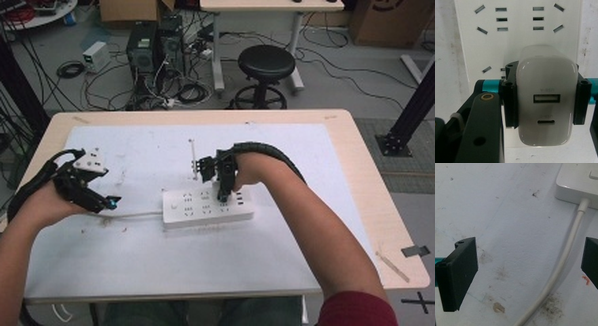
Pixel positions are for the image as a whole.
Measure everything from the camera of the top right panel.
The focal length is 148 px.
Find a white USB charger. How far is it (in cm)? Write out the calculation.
Location: (545, 104)
Edges: (518, 95), (575, 95)
Size in pixels = 575 - 518 = 57 px
True size ≈ 3.3 cm
Depth = focal length · true size / size in pixels = 148 · 3.3 / 57 = 8.6 cm
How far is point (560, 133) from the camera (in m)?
0.094
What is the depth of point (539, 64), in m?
0.079
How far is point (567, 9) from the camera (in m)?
0.100
